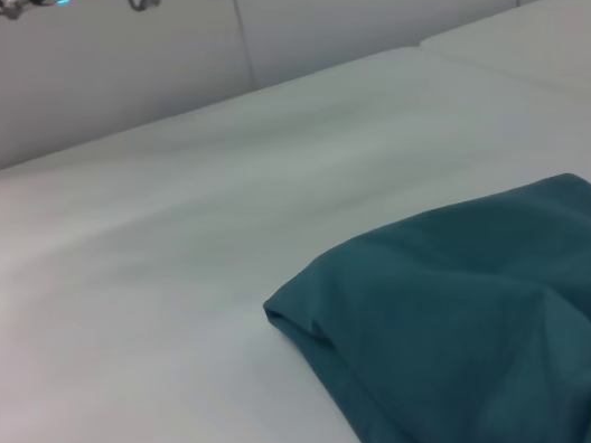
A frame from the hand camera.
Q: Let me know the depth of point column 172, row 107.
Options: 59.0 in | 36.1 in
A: 36.1 in
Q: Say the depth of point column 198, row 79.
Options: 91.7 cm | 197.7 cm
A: 91.7 cm
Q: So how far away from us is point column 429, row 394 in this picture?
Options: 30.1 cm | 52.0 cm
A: 30.1 cm
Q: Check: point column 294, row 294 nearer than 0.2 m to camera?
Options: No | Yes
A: No
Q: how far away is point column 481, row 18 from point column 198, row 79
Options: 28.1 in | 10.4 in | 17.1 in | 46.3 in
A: 17.1 in
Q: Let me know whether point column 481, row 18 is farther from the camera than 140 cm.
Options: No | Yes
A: No
